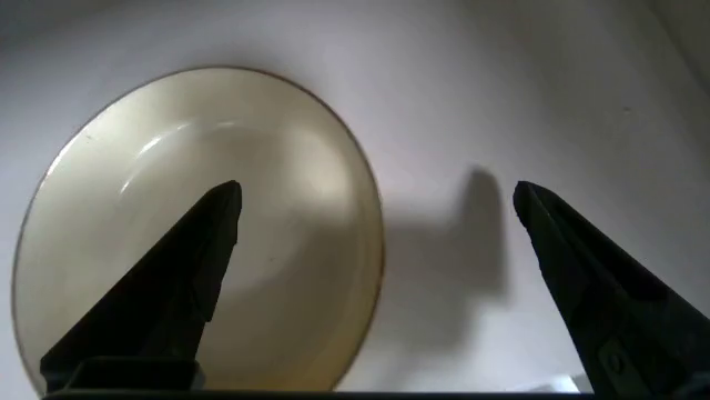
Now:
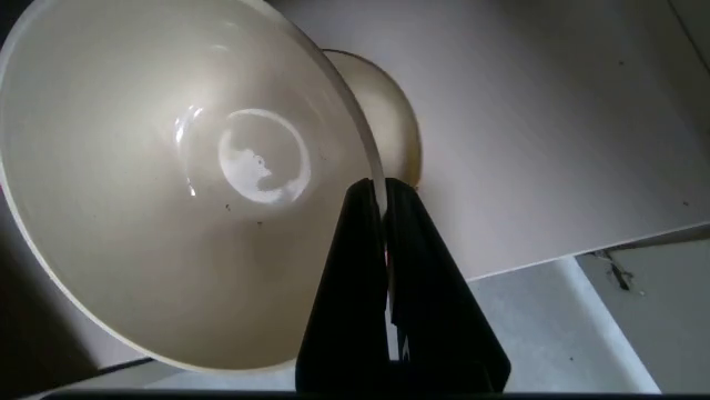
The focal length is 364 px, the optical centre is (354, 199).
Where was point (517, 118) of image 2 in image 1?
[495, 152]
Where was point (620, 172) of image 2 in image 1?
[627, 226]
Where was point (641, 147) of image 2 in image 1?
[649, 194]
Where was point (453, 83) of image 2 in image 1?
[412, 104]
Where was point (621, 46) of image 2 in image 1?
[614, 68]
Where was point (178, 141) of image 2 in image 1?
out of view
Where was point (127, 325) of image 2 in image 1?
out of view
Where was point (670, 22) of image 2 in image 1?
[673, 43]
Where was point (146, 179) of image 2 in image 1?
out of view
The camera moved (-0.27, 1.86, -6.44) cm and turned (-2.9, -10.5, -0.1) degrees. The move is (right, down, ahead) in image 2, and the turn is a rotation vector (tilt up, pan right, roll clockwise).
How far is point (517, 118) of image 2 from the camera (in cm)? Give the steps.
Match in image 1: (495, 152)
Lens distortion: small
With the camera's turn undone = (495, 152) rotated by (2.9, 10.5, 0.1) degrees = (580, 128)
Disparity in x = 580 - 517 = 63 px
Pixels from centre = 580 - 354 = 226 px
Depth = (focal length × move right - pixels from centre × move ahead) / disparity = (364 × (-0.27) - 226 × (-6.44)) / 63 = (-98.28 - (-1455.44)) / 63 = 1357.16 / 63 = 21.5 cm
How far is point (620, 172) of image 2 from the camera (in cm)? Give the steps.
Match in image 1: (627, 226)
Lens distortion: small
With the camera's turn undone = (627, 226) rotated by (2.9, 10.5, 0.1) degrees = (748, 211)
Disparity in x = 748 - 620 = 128 px
Pixels from centre = 748 - 354 = 394 px
Depth = (focal length × move right - pixels from centre × move ahead) / disparity = (364 × (-0.27) - 394 × (-6.44)) / 128 = (-98.28 - (-2537.36)) / 128 = 2439.08 / 128 = 19.1 cm
